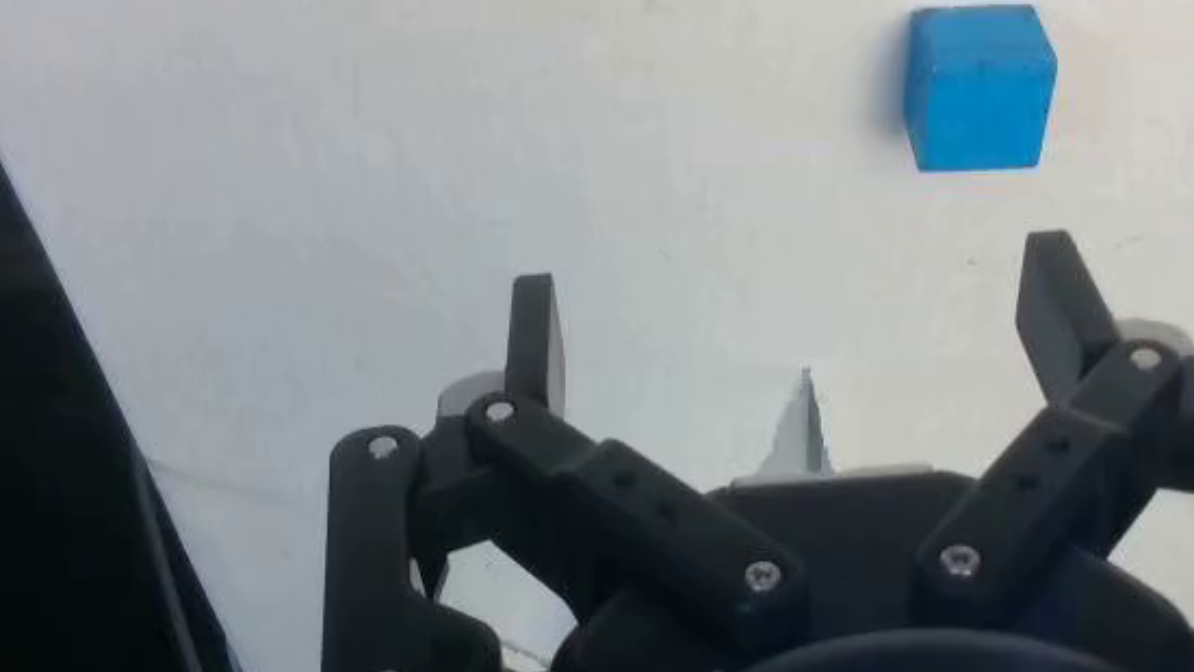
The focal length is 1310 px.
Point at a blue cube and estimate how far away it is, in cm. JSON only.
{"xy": [980, 87], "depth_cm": 52.7}
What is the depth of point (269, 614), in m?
0.851
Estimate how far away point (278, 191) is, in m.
0.623
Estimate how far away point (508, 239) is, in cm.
64.2
